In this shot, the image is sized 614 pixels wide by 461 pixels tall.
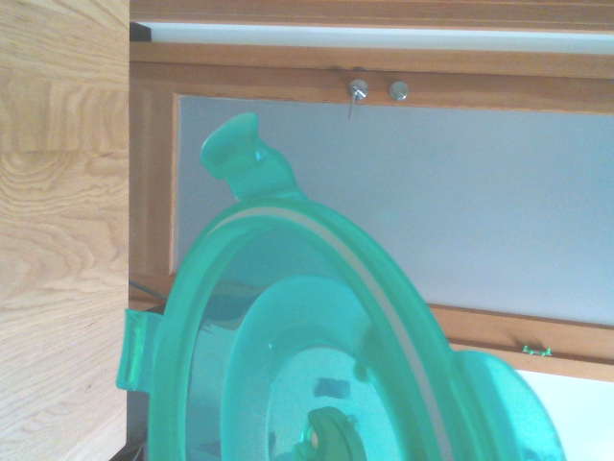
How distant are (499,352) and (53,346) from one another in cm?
183.5

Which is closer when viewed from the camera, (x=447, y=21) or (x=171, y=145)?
(x=447, y=21)

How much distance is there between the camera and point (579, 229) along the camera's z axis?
1.921 meters

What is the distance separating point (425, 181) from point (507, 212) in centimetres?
28.8

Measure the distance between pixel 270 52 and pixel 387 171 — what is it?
0.576 meters

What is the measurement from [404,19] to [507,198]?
0.691m

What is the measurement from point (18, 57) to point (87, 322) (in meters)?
0.219

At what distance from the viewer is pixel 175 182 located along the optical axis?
221.6cm

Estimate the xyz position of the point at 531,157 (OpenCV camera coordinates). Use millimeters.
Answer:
(724, -221, 1909)

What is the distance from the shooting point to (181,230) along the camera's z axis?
2.266m

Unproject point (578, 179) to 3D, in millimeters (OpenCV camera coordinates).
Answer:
(868, -151, 1893)

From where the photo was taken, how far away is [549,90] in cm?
185.8

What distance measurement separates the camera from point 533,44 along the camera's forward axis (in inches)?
70.03

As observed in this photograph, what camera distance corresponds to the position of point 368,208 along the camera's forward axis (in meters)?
2.060

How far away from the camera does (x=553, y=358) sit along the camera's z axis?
6.560ft

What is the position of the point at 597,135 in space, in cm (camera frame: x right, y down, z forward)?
(91.3, -28.5, 186.0)

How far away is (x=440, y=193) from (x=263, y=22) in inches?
31.76

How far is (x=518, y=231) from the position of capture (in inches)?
77.20

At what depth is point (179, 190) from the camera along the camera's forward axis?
2231mm
